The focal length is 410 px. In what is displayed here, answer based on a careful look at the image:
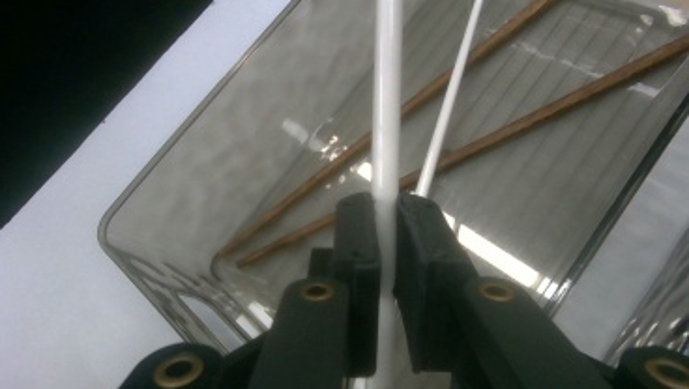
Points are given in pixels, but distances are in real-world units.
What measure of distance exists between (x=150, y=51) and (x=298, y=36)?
18.5 centimetres

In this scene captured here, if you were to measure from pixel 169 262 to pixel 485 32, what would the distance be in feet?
0.698

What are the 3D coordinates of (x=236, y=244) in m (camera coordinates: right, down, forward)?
(-0.060, 0.028, 0.227)

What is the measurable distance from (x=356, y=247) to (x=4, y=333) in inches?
11.62

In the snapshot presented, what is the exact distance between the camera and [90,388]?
8.90 inches

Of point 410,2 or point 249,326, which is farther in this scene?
point 410,2

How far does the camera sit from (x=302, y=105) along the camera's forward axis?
0.742ft

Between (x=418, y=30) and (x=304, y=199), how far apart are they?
4.93 inches

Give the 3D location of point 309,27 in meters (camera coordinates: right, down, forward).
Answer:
(-0.017, -0.082, 0.199)

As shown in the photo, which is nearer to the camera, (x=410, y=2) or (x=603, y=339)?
(x=603, y=339)

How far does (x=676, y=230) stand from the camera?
0.559 feet

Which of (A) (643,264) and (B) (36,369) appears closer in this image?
(A) (643,264)

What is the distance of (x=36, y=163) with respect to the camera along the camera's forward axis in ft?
1.048

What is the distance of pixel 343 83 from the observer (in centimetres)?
24.5

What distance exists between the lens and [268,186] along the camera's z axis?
23.5cm

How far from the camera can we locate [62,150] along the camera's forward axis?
31.3 cm

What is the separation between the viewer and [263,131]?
21.3 centimetres
